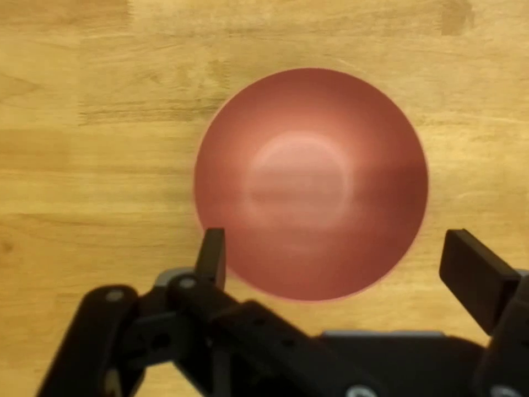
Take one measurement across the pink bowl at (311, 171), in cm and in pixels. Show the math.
Real span ≈ 18.2 cm
Edge pixels: (250, 85), (373, 283)
Span in pixels = sqrt((373 - 250)^2 + (283 - 85)^2) = 233 px
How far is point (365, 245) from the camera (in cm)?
34.6
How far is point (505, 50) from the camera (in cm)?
35.8
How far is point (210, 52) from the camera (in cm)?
35.9
